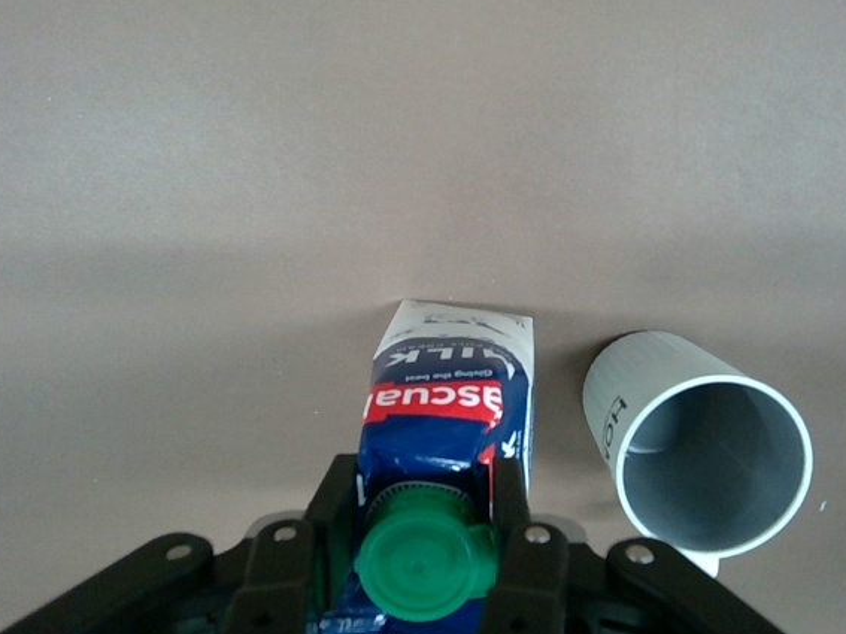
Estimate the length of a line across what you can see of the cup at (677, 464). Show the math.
Physical size ≈ 8.0 cm
Endpoints: (639, 529), (736, 368)
Apparent size = √((736 - 639)² + (529 - 368)²) = 188 px
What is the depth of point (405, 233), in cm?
32.5
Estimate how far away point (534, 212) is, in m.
0.322
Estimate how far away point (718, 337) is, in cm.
33.0
